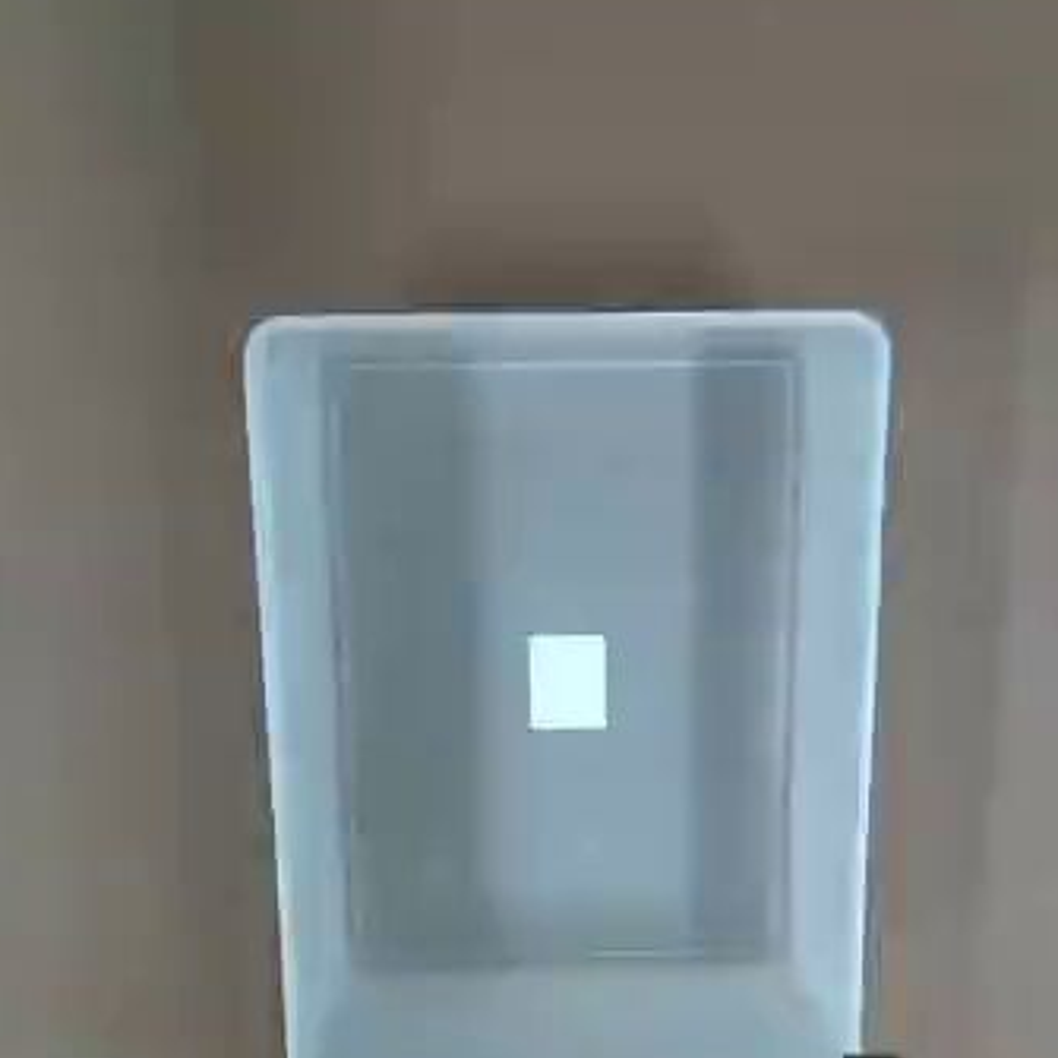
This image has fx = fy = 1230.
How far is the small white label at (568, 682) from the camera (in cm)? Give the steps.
Physical span ~ 4.6 cm
Opposite edges: (568, 636), (568, 731)
Apparent span = 731 - 636 = 95 px
Distance from the camera = focal length * physical span / apparent span = 1230 * 4.6 / 95 = 59.6 cm
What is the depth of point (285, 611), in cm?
48.6
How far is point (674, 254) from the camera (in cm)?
54.4
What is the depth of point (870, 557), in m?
0.481
